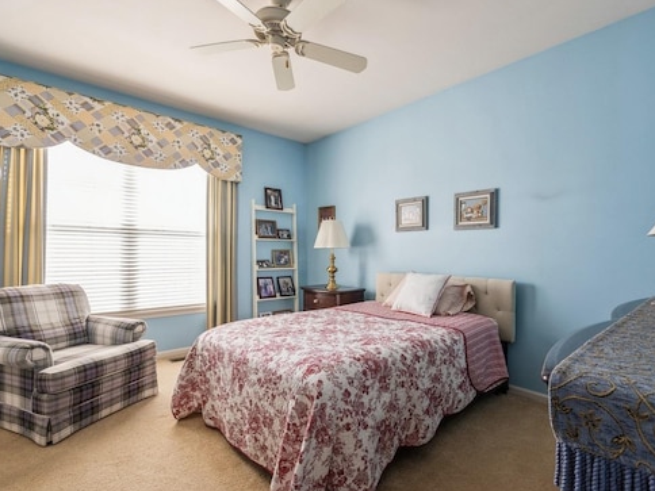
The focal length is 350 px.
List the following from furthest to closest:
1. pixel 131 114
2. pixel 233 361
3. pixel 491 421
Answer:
1. pixel 131 114
2. pixel 491 421
3. pixel 233 361

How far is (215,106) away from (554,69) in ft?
10.2

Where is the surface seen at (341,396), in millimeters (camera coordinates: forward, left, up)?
(1552, -66, -675)

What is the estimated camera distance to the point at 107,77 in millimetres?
3215

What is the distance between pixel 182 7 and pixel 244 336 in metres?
2.10

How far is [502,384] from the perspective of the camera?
2838 millimetres

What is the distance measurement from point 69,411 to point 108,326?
2.34 feet

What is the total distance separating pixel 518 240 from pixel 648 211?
0.83 m

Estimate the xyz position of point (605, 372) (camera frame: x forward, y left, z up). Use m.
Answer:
(0.70, -0.56, -0.26)

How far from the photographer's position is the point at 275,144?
4.75 meters

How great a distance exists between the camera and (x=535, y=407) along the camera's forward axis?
8.43 feet

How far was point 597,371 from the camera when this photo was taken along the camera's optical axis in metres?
0.71

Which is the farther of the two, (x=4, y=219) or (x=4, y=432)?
(x=4, y=219)

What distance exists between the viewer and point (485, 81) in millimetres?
3114

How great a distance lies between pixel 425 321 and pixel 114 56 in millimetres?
3181

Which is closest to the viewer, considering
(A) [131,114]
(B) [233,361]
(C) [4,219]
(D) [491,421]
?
(B) [233,361]

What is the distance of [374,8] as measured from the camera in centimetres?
229

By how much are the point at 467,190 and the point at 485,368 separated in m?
1.58

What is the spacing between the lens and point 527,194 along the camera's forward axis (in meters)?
2.85

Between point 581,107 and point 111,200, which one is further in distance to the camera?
point 111,200

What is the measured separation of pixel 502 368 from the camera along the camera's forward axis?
2729 millimetres

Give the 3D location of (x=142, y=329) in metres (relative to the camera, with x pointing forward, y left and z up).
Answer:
(2.79, 1.44, -0.66)

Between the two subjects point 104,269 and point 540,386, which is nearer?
point 540,386
